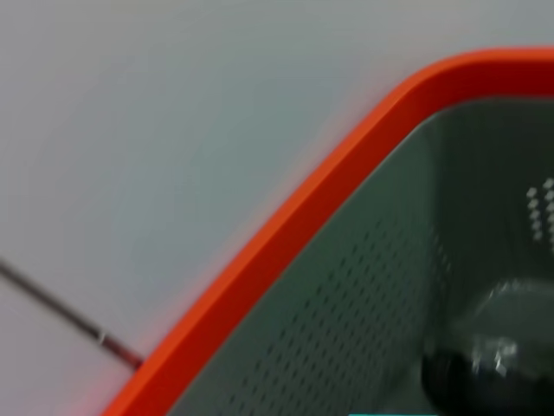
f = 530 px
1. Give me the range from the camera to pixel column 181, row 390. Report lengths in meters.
About 0.24m.
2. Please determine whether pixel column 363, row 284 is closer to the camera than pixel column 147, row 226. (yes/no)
no
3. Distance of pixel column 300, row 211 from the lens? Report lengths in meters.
0.25m from the camera.
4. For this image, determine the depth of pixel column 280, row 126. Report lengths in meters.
Roughly 0.24m.
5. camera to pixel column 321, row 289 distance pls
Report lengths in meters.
About 0.28m from the camera.
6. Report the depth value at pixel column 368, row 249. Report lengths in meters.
Approximately 0.29m.
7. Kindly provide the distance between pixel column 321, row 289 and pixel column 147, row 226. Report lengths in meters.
The distance is about 0.11m.
